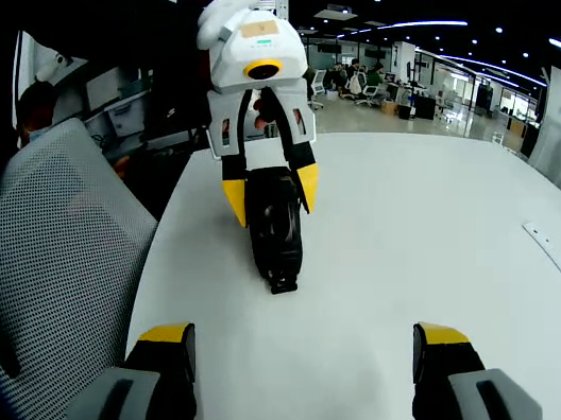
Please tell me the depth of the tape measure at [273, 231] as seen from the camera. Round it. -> ~18 centimetres
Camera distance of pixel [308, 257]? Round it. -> ~22 centimetres
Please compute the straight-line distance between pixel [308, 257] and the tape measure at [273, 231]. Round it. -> ~6 centimetres
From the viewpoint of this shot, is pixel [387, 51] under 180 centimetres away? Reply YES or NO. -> NO
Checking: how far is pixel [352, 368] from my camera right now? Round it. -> ~13 centimetres
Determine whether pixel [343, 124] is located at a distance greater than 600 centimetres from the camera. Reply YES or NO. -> NO
